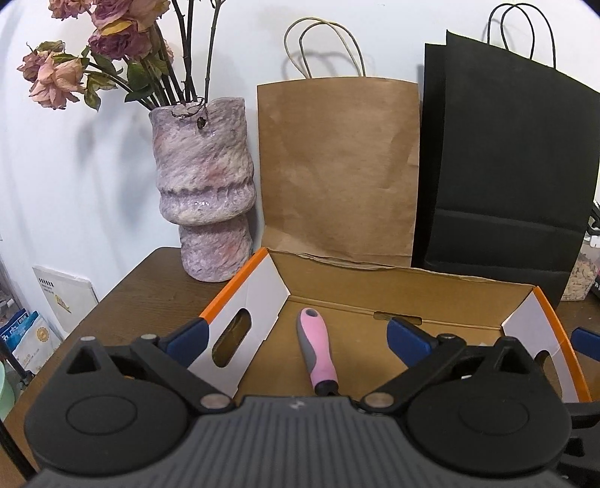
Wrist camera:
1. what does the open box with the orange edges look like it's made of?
it looks like cardboard
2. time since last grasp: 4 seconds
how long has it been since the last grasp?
it's been 4 seconds since the last grasp.
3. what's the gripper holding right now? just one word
nothing
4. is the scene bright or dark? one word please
bright
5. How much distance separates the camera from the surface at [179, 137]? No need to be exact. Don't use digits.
Twenty-six centimetres
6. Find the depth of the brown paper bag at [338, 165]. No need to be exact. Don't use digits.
Thirty-one centimetres
